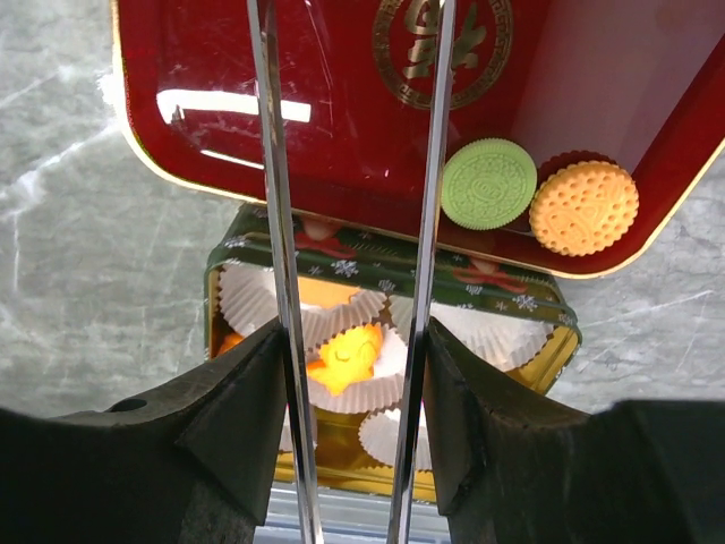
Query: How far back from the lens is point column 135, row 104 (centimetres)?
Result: 18.0 centimetres
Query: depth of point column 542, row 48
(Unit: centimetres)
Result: 17.6 centimetres
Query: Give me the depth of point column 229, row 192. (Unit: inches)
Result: 7.8 inches
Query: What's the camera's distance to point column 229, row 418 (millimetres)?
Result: 84 millimetres
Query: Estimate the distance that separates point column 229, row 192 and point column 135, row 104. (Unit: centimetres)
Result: 5.0 centimetres
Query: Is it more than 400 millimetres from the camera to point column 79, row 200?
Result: Nope
